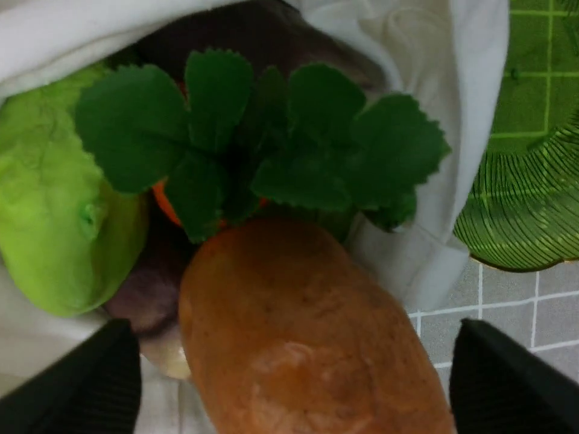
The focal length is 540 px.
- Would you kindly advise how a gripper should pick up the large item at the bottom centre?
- It would be best to grip it gently around its rounded sides and lift it slowly so that it doesn't slip.
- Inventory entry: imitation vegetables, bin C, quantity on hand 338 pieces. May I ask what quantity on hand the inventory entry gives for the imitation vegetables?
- The entry gives a quantity on hand of 338 pieces.
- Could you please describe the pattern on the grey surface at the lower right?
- It has a grid of pale lines that divides it into tile-like squares.
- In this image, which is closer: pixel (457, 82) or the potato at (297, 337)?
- the potato at (297, 337)
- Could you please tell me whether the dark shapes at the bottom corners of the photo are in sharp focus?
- No, the dark shapes at the bottom corners look blurry.
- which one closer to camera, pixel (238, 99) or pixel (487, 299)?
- pixel (238, 99)
